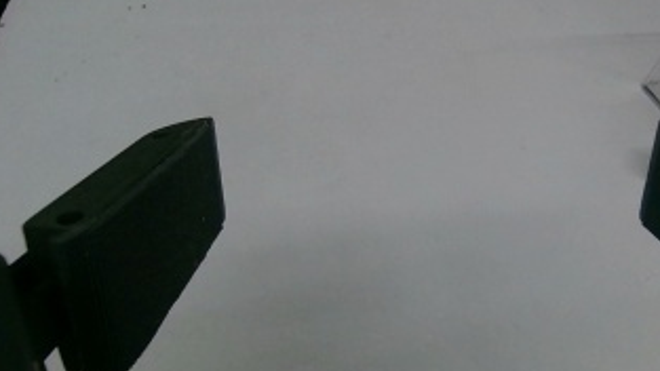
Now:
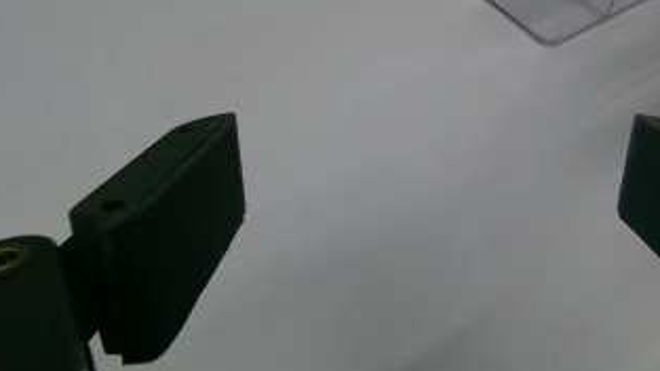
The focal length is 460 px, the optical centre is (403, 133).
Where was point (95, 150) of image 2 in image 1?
[287, 108]
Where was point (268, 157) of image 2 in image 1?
[439, 166]
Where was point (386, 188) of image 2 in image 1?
[543, 230]
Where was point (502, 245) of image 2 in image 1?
[646, 319]
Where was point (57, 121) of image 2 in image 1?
[256, 71]
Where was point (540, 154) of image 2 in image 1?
out of view
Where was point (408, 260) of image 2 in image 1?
[559, 302]
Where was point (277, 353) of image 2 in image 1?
[435, 345]
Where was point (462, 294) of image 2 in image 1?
[607, 350]
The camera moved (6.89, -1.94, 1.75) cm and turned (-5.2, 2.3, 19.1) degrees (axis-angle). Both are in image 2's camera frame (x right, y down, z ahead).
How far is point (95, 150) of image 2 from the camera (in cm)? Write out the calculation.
Match in image 1: (287, 108)
Lens distortion: small
With the camera's turn undone = (287, 108) rotated by (5.2, -2.3, -19.1) degrees = (258, 109)
Disparity in x = 258 - 95 = 163 px
Pixels from centre = 258 - 403 = -145 px
Depth = (focal length * move right - pixels from centre * move ahead) / disparity = (460 * 6.89 - (-145) * 1.75) / 163 = (3169.4 - (-253.75)) / 163 = 3423.15 / 163 = 21.0 cm
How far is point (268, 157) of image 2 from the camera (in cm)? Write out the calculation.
Match in image 1: (439, 166)
Lens distortion: small
With the camera's turn undone = (439, 166) rotated by (5.2, -2.3, -19.1) degrees = (423, 114)
Disparity in x = 423 - 268 = 155 px
Pixels from centre = 423 - 403 = 20 px
Depth = (focal length * move right - pixels from centre * move ahead) / disparity = (460 * 6.89 - 20 * 1.75) / 155 = (3169.4 - 35) / 155 = 3134.4 / 155 = 20.2 cm
